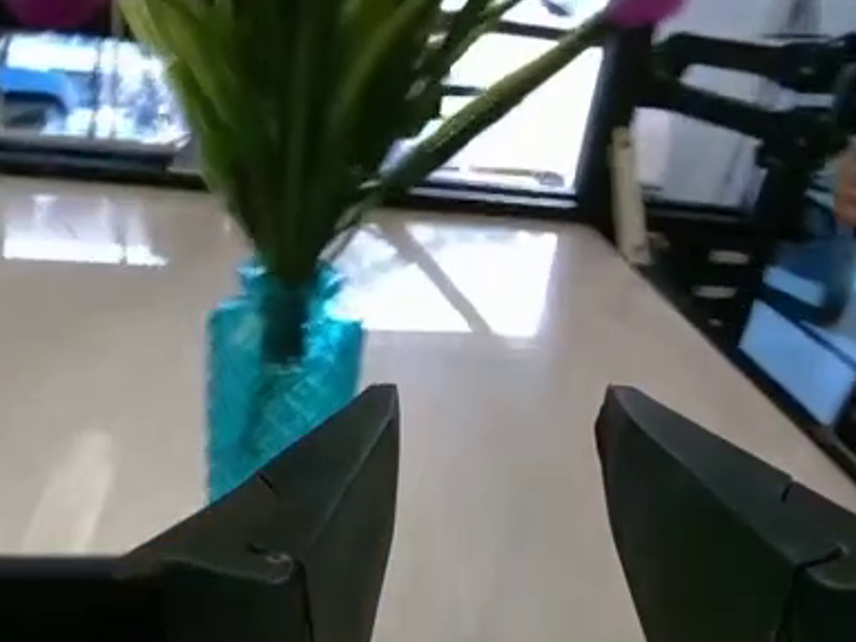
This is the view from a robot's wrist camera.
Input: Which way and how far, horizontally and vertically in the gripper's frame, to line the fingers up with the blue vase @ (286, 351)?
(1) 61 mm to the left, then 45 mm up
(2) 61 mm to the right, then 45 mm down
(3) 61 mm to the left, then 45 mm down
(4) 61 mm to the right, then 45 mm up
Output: 3
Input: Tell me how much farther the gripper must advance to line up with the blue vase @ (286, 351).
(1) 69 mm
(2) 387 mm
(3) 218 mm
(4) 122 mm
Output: 4
